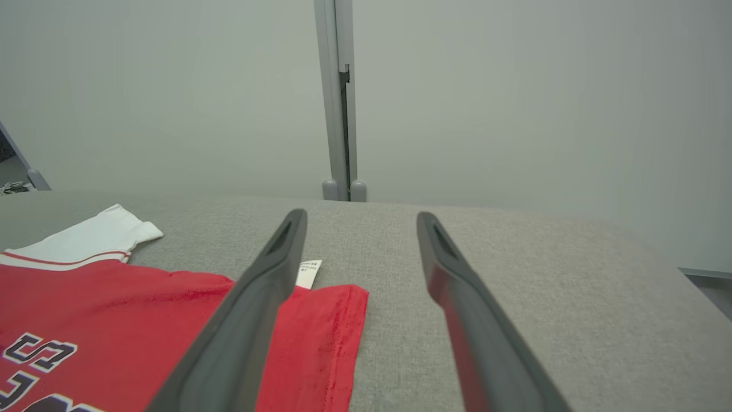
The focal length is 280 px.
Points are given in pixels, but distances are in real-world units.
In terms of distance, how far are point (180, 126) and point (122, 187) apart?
1.096ft

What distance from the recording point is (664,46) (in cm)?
43.4

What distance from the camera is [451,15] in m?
0.47

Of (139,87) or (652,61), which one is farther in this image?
(139,87)

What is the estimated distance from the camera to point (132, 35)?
559mm

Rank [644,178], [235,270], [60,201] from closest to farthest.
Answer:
1. [235,270]
2. [60,201]
3. [644,178]

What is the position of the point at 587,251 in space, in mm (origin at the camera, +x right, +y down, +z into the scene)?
(249, 54, 304)

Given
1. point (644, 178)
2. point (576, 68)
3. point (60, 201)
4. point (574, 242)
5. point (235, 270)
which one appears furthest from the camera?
point (644, 178)

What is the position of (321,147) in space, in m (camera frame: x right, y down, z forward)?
(-0.099, -0.128, 0.644)

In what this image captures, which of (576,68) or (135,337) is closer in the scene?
(135,337)

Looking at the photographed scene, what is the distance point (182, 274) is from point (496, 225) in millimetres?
346

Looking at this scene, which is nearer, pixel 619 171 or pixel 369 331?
pixel 369 331

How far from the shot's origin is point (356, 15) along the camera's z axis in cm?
49.1

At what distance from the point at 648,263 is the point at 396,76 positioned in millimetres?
467

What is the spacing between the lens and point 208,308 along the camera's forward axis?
9.01 inches

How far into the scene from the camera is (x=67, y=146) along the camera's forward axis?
2.458ft

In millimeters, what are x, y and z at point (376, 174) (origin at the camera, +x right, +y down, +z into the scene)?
(28, -68, 661)

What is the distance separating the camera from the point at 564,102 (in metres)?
0.51

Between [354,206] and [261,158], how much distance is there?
0.38 meters

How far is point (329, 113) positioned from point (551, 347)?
0.54 meters

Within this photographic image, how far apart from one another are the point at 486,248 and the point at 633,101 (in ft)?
1.53

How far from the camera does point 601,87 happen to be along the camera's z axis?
0.49 m

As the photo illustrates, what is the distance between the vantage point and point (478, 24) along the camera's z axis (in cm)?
46.9
